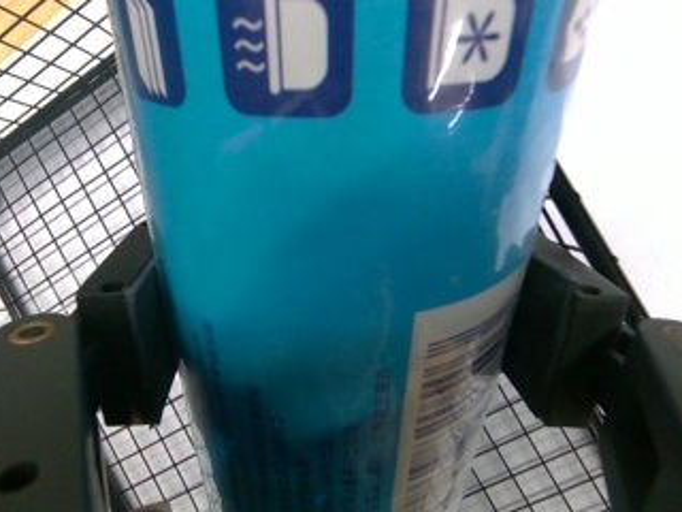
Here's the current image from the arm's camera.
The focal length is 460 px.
Find the distance between the blue tube @ <339, 246> and the camera. Tell me briefly.
The blue tube @ <339, 246> sits about 6cm away.
depth check: pixel <655, 346> vs pixel <619, 54>, which is farther
Tell me briefly.
Pixel <619, 54> lies farther out.
Pixel <237, 429> is how far from the camera? Tell me briefly.
Roughly 8cm.
does pixel <214, 378> sit further than 3cm away from the lens
(Y/N)
Y
What's the range from the camera to pixel <99, 45>? Tell me briefly.
Maybe 20cm.
Range to pixel <565, 444>? Tell me briefly.
I'd say 19cm.
Distance, the blue tube @ <339, 246> to pixel <99, 45>? Tell me briefly.
approx 20cm
